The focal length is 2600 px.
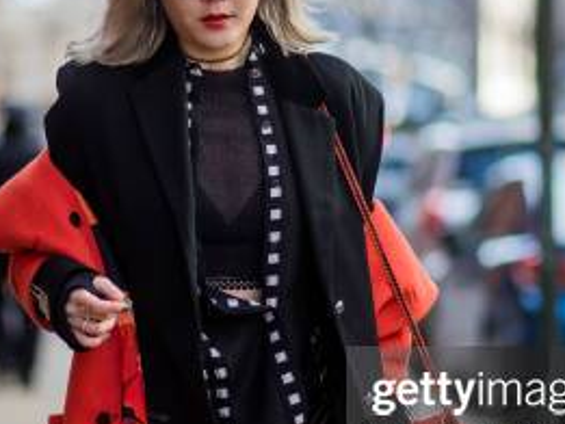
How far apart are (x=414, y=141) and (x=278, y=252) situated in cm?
3589

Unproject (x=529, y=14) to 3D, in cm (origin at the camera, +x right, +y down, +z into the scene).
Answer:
(651, -522, 6884)

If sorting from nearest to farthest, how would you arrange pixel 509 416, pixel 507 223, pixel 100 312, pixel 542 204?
pixel 100 312
pixel 509 416
pixel 542 204
pixel 507 223

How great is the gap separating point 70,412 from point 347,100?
70 cm

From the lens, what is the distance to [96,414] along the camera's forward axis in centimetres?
406

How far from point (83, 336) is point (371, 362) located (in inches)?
19.5

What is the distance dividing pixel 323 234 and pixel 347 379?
24 cm

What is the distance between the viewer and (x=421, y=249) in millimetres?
20104

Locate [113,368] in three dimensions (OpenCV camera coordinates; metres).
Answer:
(-0.27, 0.25, 4.09)

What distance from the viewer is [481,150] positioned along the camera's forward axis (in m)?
21.3

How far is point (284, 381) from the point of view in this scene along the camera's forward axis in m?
4.09

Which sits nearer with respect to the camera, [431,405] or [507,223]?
[431,405]

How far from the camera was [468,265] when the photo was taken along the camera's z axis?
17.9 metres

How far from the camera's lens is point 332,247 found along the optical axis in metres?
4.16

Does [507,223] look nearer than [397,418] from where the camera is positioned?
No

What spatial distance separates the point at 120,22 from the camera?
14.0ft

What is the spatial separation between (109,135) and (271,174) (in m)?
0.27

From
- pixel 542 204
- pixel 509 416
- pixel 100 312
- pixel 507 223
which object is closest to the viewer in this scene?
pixel 100 312

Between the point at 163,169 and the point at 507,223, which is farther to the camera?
the point at 507,223

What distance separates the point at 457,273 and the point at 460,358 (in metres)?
3.03

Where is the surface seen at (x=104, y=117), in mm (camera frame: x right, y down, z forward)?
(-285, -151, 4171)

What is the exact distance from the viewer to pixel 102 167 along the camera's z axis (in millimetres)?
4161

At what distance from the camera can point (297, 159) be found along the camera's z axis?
4168 millimetres
